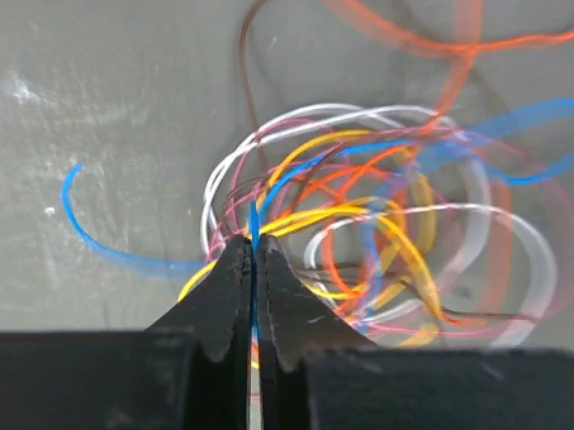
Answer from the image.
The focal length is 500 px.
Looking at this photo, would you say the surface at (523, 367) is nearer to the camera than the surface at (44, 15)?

Yep

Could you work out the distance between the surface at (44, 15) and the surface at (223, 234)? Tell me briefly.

I get 0.116 m.

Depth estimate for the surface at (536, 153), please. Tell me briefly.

It's 0.210 m away.

